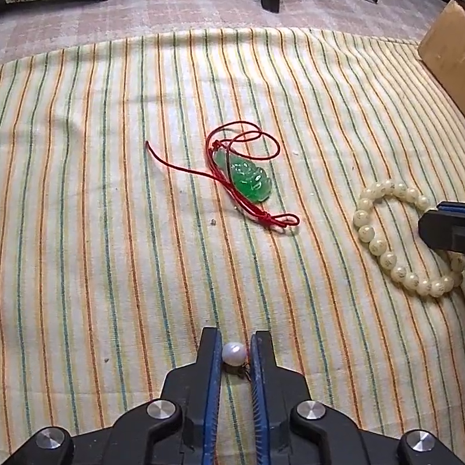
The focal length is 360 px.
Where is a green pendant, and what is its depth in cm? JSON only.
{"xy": [249, 177], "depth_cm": 15.4}
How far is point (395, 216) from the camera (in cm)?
16.1
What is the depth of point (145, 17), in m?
0.198
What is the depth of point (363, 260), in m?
0.148
